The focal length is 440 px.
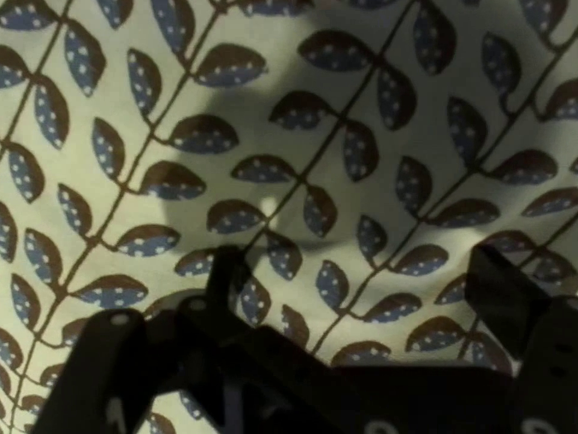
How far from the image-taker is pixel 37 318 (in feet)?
0.573

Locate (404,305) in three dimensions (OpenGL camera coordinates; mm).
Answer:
(42, -32, -163)

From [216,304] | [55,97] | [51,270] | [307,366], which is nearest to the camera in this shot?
[307,366]

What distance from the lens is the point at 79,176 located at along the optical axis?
147 millimetres

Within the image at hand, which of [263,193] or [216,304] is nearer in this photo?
[216,304]

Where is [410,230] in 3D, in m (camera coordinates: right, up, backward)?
(0.041, -0.005, -0.151)

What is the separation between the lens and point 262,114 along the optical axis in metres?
0.135

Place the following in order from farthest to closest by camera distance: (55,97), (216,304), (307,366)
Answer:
(55,97), (216,304), (307,366)

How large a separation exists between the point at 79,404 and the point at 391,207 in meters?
0.106

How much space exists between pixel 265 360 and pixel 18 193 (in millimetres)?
120

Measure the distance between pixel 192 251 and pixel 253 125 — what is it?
1.99 inches

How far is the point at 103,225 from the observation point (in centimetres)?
15.2

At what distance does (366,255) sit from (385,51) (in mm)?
66

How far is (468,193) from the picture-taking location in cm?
14.6

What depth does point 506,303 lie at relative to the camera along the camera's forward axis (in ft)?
0.451

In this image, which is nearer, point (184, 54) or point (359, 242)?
point (184, 54)

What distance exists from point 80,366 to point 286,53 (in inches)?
3.80

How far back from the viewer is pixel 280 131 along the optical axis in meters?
0.138

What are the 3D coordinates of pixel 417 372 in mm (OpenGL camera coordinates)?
(27, -33, -95)

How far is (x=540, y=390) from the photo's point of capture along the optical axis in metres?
0.081

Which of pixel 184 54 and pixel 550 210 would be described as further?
pixel 550 210

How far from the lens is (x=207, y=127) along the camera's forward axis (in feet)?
0.445

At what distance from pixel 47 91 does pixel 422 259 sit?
13.6cm
